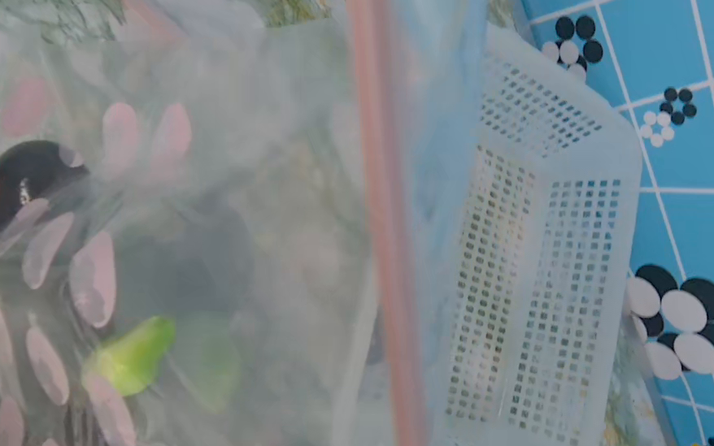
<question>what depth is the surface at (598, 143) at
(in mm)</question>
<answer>Its depth is about 516mm.</answer>
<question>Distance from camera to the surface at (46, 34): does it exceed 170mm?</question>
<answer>Yes.</answer>
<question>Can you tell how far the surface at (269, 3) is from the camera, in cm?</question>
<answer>The depth is 48.0cm.</answer>
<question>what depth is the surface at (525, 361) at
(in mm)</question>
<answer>540mm or so.</answer>
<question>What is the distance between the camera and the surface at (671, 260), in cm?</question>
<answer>The camera is 59.4cm from the surface at (671, 260).</answer>
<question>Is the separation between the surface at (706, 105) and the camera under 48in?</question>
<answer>Yes.</answer>
